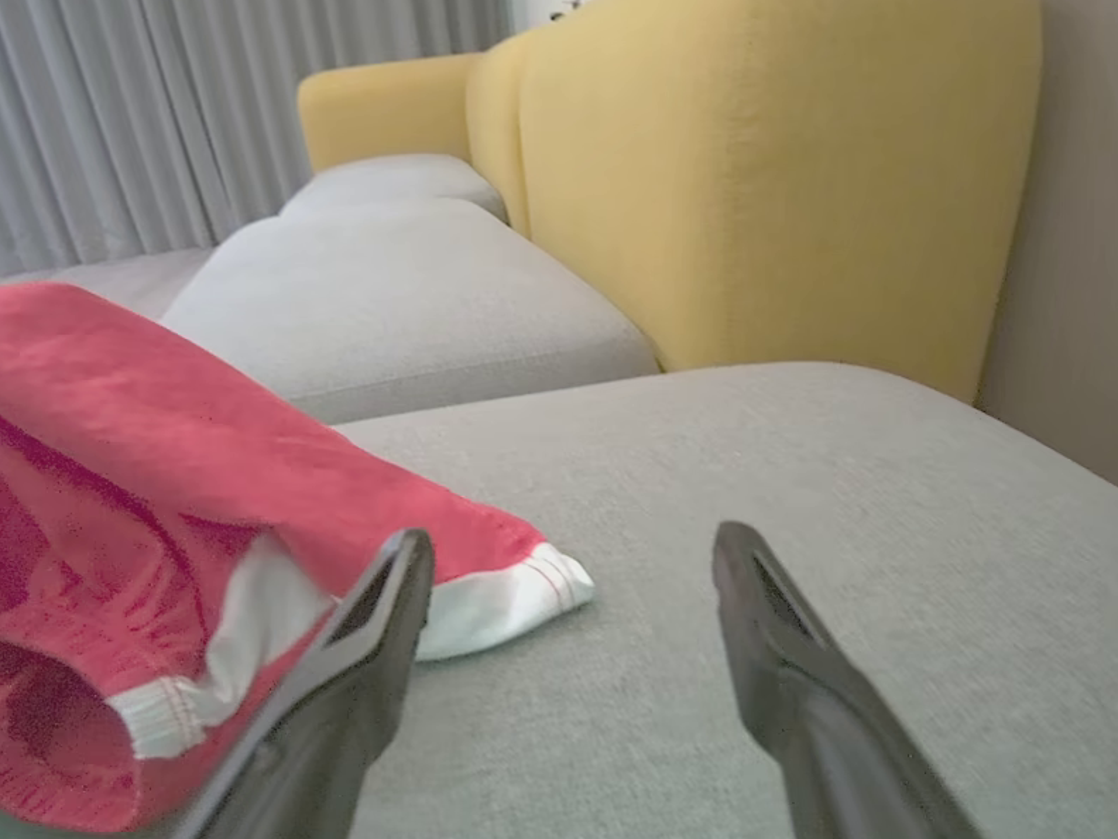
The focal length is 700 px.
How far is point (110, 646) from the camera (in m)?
0.20
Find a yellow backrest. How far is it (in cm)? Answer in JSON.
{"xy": [778, 102], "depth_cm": 54.9}
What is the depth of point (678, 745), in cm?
22.1
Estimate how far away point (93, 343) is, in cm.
21.3
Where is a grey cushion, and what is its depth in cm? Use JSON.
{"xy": [388, 307], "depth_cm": 73.8}
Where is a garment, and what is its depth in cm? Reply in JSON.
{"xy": [106, 530], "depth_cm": 21.4}
